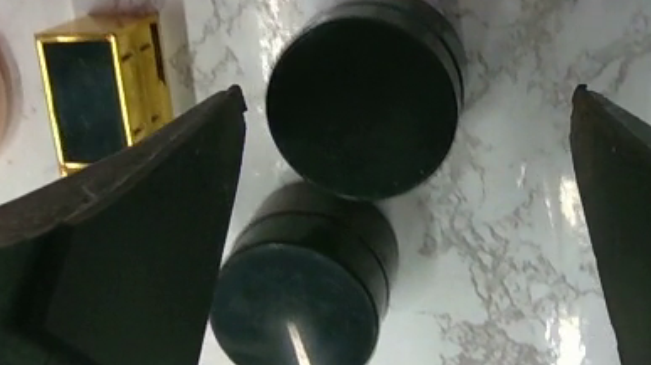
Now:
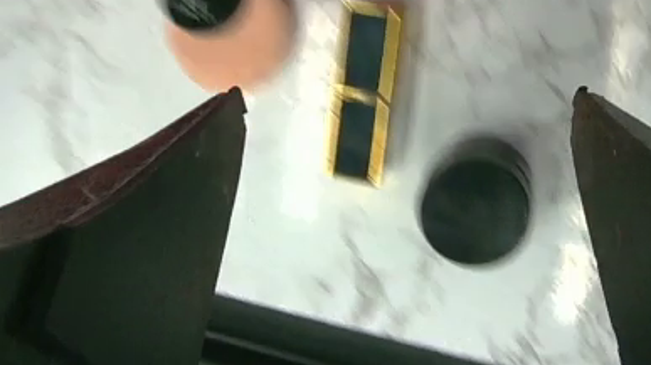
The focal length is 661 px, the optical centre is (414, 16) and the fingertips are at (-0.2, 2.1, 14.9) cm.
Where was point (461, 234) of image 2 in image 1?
[273, 349]
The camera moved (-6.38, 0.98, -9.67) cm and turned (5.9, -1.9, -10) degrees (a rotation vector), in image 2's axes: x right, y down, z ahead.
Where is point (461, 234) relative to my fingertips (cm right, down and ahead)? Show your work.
Same point in image 1: (273, 349)
Lens distortion: small
Without the rotation = (273, 349) rotated by (-5.9, 1.9, 10) degrees = (224, 406)
Shift in x = 224 − 461 = -237 px
Pixels from centre = 224 − 414 = -190 px
Depth = (focal length × move right − pixels from centre × move ahead) ÷ shift = (661 × (-6.38) − (-190) × (-9.67)) ÷ (-237) = (-4217.18 − 1837.3) ÷ (-237) = -6054.48 ÷ (-237) = 25.5 cm
Right of the camera = (x − centre x) × depth ÷ focal length = (461 − 414) × 25.5 ÷ 661 = 1.8 cm
Down from the camera = (y − centre y) × depth ÷ focal length = (234 − 16) × 25.5 ÷ 661 = 8.4 cm
From the fingertips = (right, down, depth) − fingertips = (1.8, 8.4, 25.5) − (-0.2, 2.1, 14.9) = (2.0, 6.3, 10.6) cm
Between the fingers? no
